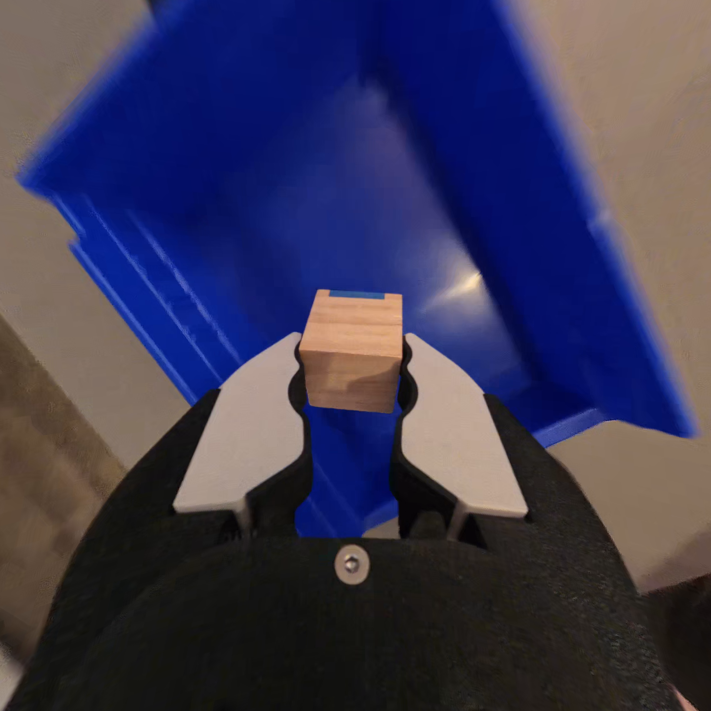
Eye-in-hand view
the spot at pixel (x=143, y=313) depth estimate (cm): 16
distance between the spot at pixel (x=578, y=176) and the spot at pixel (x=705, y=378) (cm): 23
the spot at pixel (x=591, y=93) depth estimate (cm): 19
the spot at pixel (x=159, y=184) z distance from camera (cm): 19
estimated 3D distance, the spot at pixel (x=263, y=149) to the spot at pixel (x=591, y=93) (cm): 22
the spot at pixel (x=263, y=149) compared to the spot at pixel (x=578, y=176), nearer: spot at pixel (x=578, y=176)
